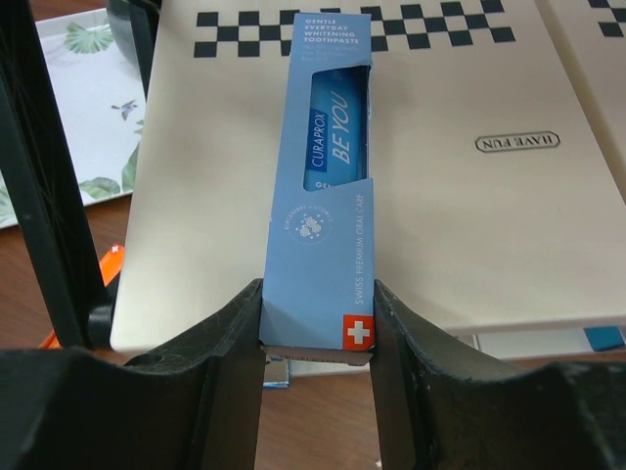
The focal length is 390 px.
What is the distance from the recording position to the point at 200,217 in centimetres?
17.1

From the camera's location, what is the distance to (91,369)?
34 mm

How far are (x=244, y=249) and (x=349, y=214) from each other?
0.055 m

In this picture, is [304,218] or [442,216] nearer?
[304,218]

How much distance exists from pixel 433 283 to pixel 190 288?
0.330 feet

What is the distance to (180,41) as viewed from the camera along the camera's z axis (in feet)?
0.709

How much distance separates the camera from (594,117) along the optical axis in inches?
7.77

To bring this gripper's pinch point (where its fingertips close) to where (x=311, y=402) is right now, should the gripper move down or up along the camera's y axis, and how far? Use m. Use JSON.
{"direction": "down", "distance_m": 0.131}

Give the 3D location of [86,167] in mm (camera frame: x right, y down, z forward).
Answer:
(-272, -85, 442)

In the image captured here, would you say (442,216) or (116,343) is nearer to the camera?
(116,343)

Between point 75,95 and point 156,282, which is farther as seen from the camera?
point 75,95

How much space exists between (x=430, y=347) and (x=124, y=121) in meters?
0.497

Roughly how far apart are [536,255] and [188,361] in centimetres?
15.1

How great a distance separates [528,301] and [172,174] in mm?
166

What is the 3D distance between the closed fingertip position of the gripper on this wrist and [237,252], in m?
0.040

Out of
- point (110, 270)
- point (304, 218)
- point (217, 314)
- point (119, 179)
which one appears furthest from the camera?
point (119, 179)

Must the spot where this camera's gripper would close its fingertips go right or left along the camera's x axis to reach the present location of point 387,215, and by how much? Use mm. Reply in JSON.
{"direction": "right", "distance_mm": 32}

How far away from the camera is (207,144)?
188mm

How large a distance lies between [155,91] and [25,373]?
0.201 m

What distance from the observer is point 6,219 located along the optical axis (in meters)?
0.416

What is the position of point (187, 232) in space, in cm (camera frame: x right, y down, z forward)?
(-5.8, -0.4, 16.8)

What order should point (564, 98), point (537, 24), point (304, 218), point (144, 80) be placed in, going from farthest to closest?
point (144, 80) > point (537, 24) > point (564, 98) > point (304, 218)

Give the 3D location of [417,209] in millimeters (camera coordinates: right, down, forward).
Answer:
(44, -15, 175)

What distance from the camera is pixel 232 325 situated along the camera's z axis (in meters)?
0.096

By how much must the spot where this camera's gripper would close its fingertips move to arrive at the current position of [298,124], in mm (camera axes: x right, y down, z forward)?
(-7, -64, 2)

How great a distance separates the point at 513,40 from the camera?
21.8cm

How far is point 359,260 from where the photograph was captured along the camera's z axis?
12.7cm
